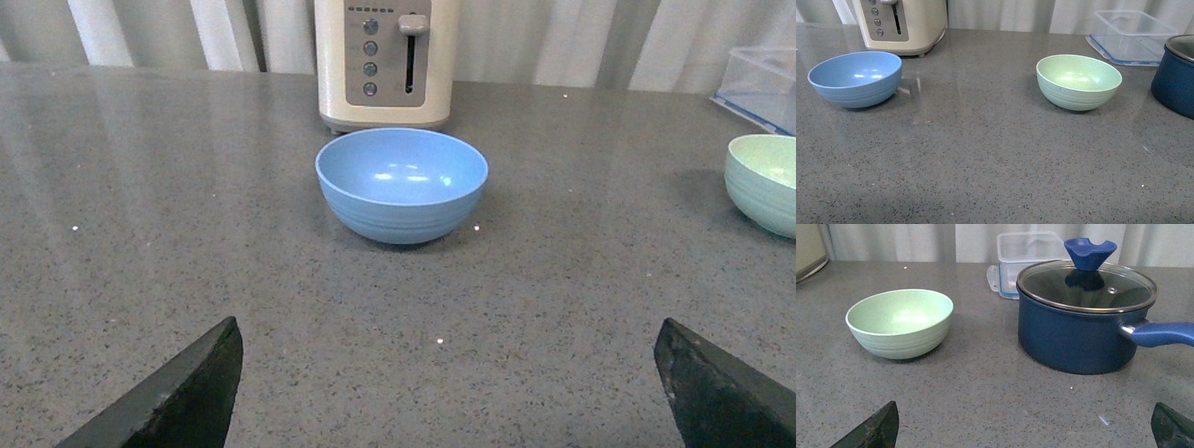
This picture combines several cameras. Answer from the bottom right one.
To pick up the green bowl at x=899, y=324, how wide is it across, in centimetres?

12.1

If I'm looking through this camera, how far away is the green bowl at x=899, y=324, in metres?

0.446

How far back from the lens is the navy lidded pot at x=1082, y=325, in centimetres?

32.6

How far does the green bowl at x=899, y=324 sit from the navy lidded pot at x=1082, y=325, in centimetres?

26.0

